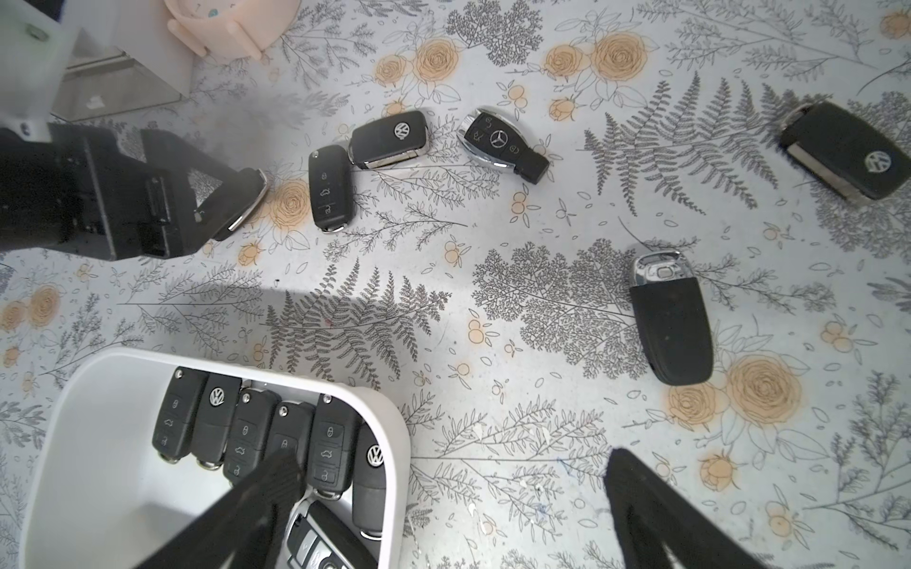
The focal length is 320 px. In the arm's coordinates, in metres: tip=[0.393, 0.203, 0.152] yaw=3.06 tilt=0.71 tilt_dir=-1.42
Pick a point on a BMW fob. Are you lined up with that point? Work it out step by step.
BMW fob: pixel (669, 307)
Going straight down, the gripper lands at: (489, 407)
Error right in the picture ≈ 0.115 m
Error up in the picture ≈ 0.062 m
Picture right, in the arm's axes = (cos(yaw), sin(yaw)) = (cos(3.06), sin(3.06)) = (-0.997, 0.082)
Picture up, in the arm's axes = (-sin(yaw), cos(yaw)) = (-0.082, -0.997)
Move = error right × picture right + error up × picture up = 0.115 × (-0.997, 0.082) + 0.062 × (-0.082, -0.997) = (-0.120, -0.052) m
New position = tip + move = (0.393, 0.203) + (-0.120, -0.052) = (0.273, 0.151) m
Length of the move = √((-0.120)² + (-0.052)²) = 0.131 m
Lined up (within 0.02 m)? 0.131 ≥ 0.02, so no
